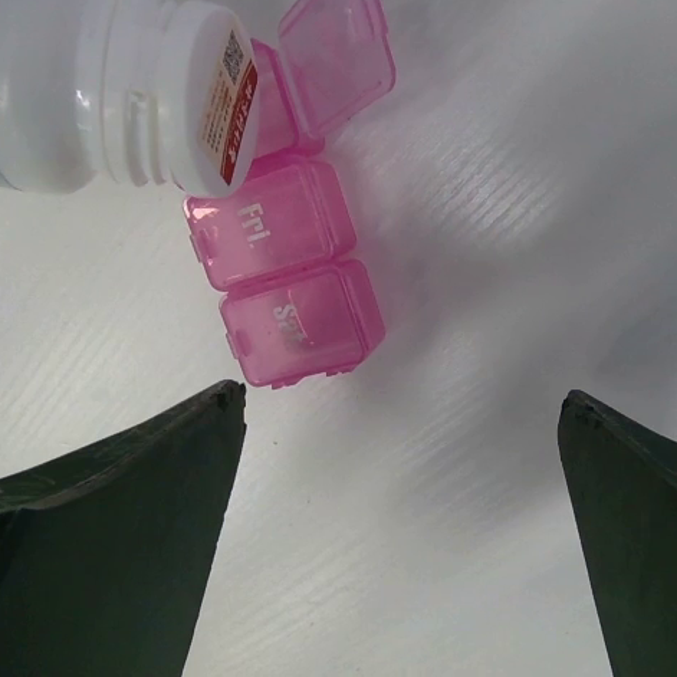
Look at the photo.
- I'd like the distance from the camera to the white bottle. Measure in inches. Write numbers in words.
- four inches
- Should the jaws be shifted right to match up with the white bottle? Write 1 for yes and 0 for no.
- 0
